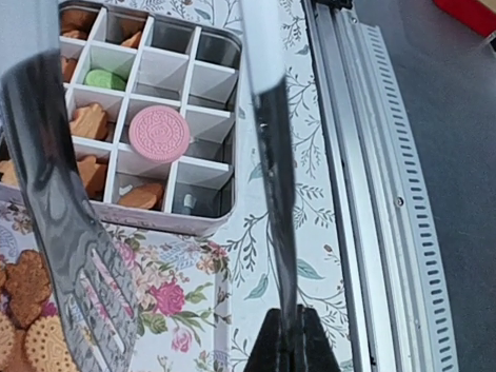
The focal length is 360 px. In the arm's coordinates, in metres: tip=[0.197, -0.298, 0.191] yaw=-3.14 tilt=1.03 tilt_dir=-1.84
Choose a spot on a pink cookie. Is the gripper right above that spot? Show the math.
Pink cookie: at (159, 130)
Spot straight below the gripper: (190, 322)
Gap right in the image ~ -0.045 m
Gap up in the image ~ 0.127 m
Image right, in the arm's axes = (cos(yaw), sin(yaw)) = (cos(-3.14), sin(-3.14)) = (-1.000, -0.002)
Image up, in the arm's axes = (-sin(yaw), cos(yaw)) = (0.002, -1.000)
Move = gap right * image right + gap up * image up = -0.045 * (-1.000, -0.002) + 0.127 * (0.002, -1.000) = (0.045, -0.127) m
New position = tip + move = (0.197, -0.298) + (0.045, -0.127) = (0.242, -0.425) m
Distance to move = sqrt(0.045**2 + (-0.127)**2) = 0.135 m
Lined up (within 0.02 m)? 0.135 >= 0.02, so no
